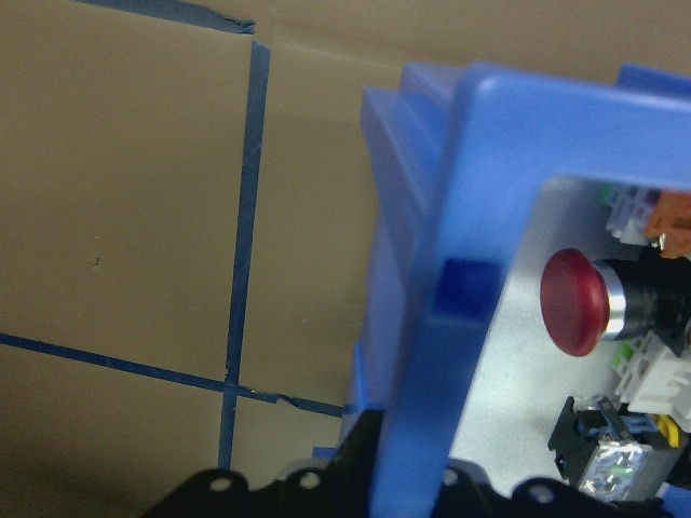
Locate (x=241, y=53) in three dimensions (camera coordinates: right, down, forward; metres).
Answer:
(-0.057, -0.108, 0.262)

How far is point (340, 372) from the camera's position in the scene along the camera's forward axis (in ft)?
1.117

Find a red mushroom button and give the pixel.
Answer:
[578,303]

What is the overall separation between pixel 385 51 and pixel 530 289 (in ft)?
0.470

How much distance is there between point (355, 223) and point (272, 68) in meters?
0.096

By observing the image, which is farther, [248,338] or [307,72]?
[248,338]

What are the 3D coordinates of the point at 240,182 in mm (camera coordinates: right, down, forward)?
(-64, -44, 292)

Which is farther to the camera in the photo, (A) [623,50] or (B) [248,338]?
(B) [248,338]

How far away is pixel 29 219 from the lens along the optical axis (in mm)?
319

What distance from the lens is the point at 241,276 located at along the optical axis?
31.8 cm

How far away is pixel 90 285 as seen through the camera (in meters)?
0.335

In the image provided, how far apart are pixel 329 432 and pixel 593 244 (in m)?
0.224

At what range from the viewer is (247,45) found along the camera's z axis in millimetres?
260

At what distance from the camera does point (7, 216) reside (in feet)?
1.050

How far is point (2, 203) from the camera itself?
1.037 feet

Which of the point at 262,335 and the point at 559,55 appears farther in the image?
the point at 262,335

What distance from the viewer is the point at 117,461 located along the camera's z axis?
15.88 inches

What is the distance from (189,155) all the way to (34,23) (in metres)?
0.105
